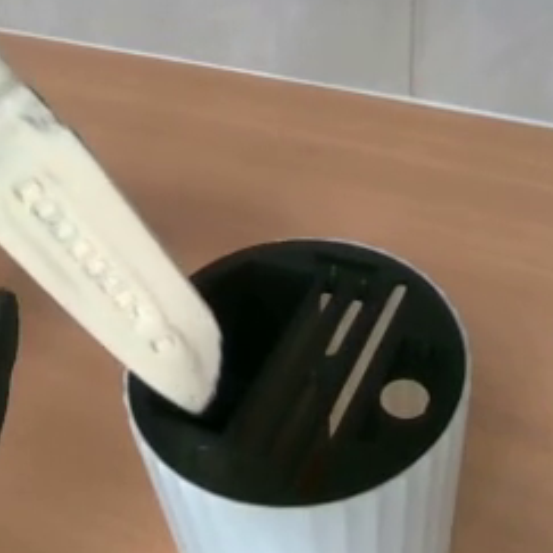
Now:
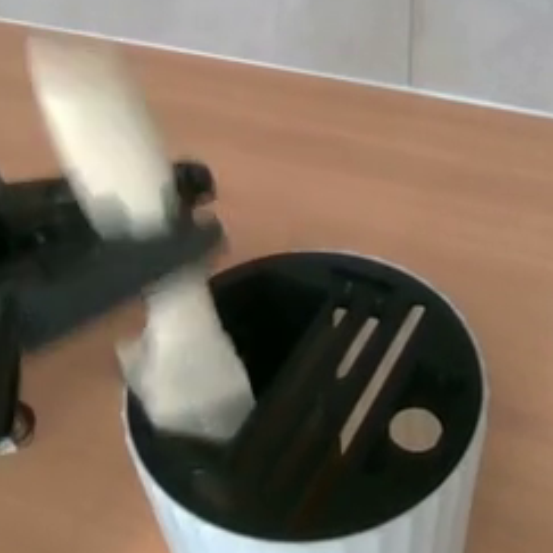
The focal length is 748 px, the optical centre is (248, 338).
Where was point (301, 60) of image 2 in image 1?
[305, 71]
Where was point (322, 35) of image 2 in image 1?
[325, 46]
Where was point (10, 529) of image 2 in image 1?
[3, 523]
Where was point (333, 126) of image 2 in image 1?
[335, 135]
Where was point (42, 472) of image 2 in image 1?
[37, 473]
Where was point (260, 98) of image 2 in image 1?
[264, 108]
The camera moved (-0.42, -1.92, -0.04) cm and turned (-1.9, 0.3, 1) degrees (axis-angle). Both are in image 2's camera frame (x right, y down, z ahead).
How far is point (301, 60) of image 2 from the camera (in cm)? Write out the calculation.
Match in image 1: (305, 71)
Lens distortion: small
Corrected for the turn = (305, 71) rotated by (1.9, -0.3, -1) degrees = (297, 42)
Parallax in y = 42 - 60 = -18 px
Pixels from centre = 42 - 338 = -296 px
Depth = (focal length * move down - pixels from centre * move ahead) / parallax = (748 * (-1.92) - (-296) * (-0.04)) / (-18) = (-1436.16 - 11.84) / (-18) = -1448 / (-18) = 80.4 cm
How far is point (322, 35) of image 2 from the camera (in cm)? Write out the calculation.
Match in image 1: (325, 46)
Lens distortion: small
Corrected for the turn = (325, 46) rotated by (1.9, -0.3, -1) degrees = (317, 16)
Parallax in y = 16 - 35 = -19 px
Pixels from centre = 16 - 338 = -322 px
Depth = (focal length * move down - pixels from centre * move ahead) / parallax = (748 * (-1.92) - (-322) * (-0.04)) / (-19) = (-1436.16 - 12.88) / (-19) = -1449.04 / (-19) = 76.3 cm
